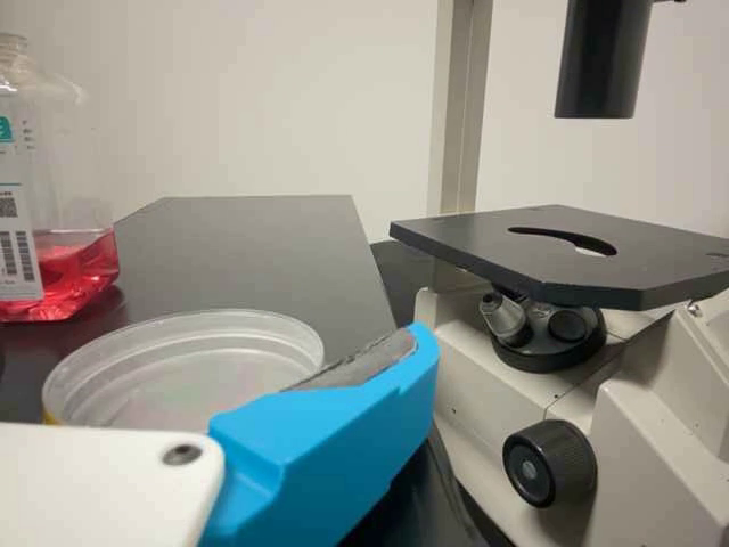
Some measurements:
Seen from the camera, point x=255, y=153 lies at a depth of 95.6 centimeters.
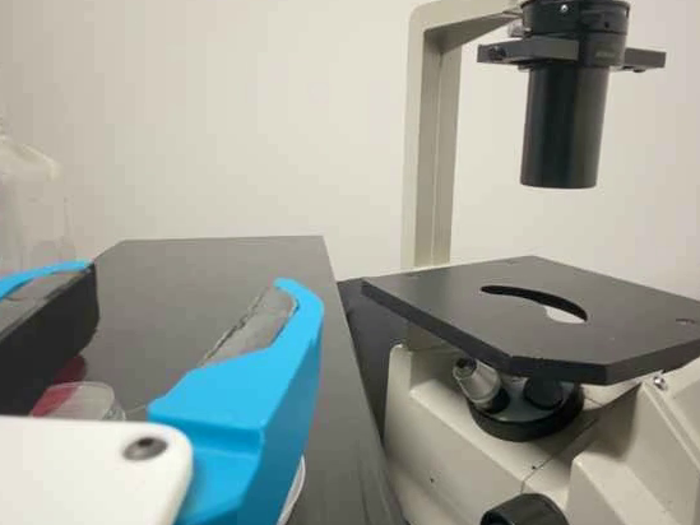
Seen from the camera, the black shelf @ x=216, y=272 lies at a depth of 54.8 centimeters.
